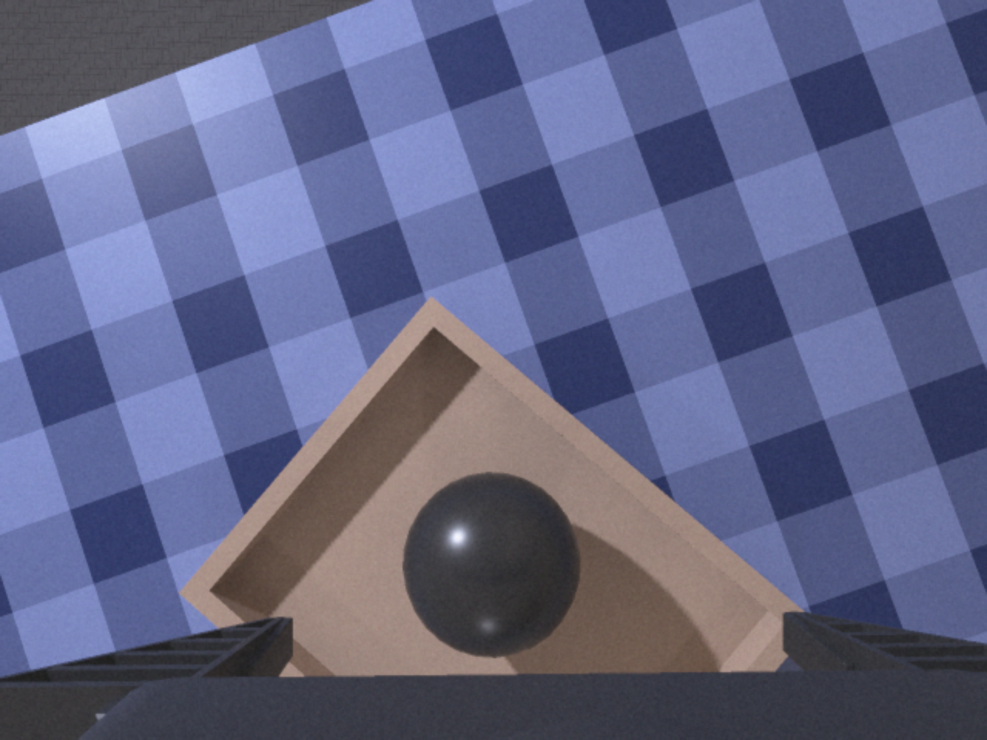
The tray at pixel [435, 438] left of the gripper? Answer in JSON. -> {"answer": true}
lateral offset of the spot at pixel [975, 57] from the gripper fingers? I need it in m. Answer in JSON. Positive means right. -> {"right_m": 0.162}
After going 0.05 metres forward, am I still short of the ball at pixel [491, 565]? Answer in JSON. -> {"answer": false}
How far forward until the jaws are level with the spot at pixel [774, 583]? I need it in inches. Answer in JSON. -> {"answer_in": 3.4}
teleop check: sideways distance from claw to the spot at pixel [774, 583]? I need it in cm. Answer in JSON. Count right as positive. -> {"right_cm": 8.9}
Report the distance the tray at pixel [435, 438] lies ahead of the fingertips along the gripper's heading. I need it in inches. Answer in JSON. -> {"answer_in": 3.5}
